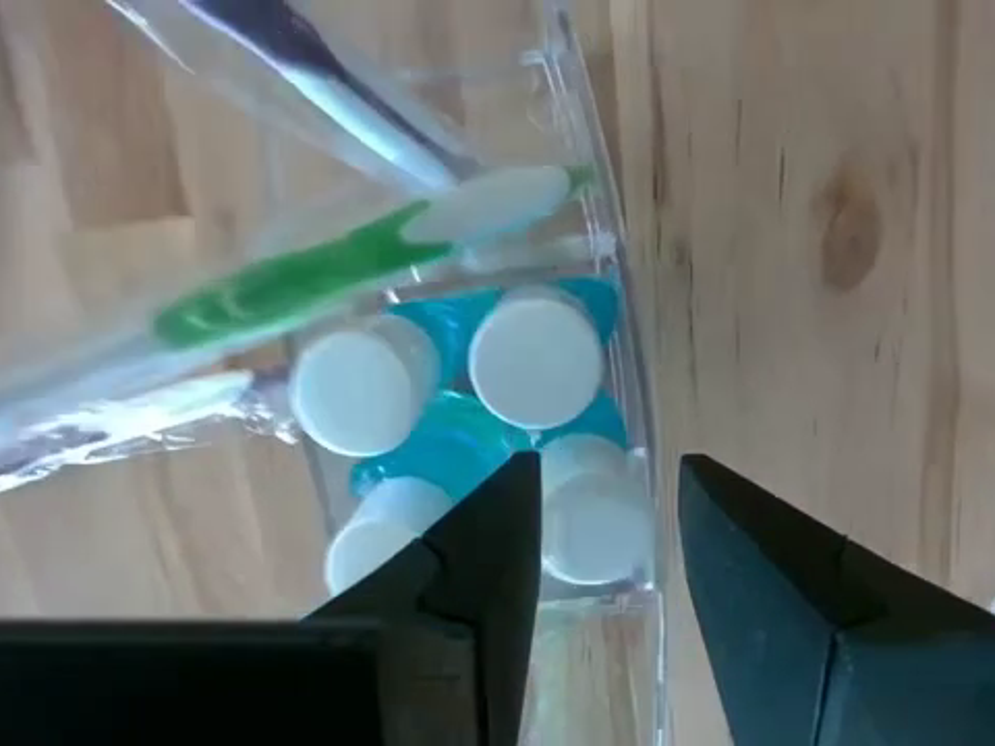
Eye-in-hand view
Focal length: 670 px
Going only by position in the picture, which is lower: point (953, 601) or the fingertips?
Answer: point (953, 601)
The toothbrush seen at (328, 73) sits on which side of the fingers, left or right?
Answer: left
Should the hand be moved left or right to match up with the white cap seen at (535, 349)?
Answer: left
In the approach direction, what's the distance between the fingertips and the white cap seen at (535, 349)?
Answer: 0.8 centimetres
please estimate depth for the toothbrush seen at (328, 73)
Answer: 19.2 centimetres
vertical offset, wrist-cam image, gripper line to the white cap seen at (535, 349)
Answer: up 2.2 centimetres
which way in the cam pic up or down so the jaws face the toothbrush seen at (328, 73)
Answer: up
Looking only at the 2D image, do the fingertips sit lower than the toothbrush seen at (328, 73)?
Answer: yes
